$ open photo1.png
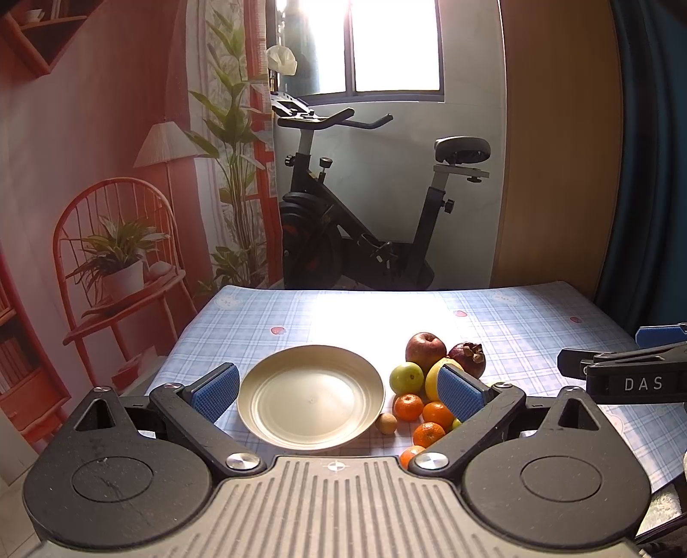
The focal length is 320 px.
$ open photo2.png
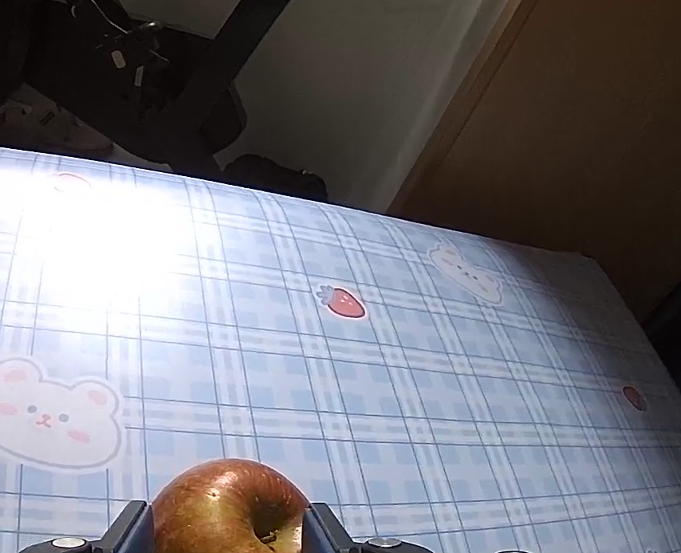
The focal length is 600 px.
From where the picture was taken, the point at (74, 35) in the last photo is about 86 cm away.
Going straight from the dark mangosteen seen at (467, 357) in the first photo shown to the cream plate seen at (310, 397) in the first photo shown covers 22 cm.
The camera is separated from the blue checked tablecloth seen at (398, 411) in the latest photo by 31 cm.
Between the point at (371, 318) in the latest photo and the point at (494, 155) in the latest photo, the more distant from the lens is the point at (494, 155) in the latest photo.
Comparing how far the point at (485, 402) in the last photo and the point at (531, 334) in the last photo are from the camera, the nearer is the point at (485, 402) in the last photo.
